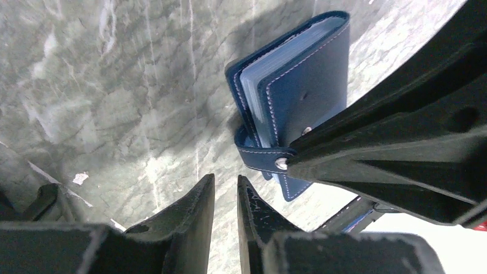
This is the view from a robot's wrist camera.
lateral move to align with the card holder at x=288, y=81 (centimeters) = 3 right
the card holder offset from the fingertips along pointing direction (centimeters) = 3
